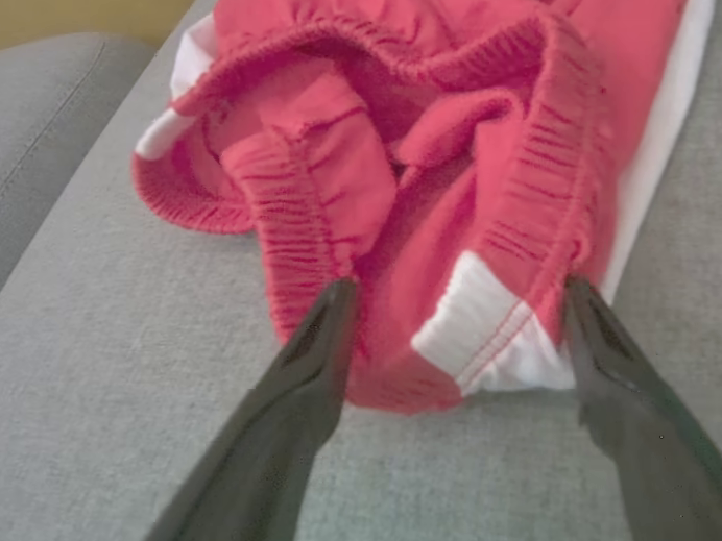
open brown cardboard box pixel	not in the image
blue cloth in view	no
pixel (339, 156) depth (from camera) (cm)	14.1
gathered waistband (x, y)	(551, 148)
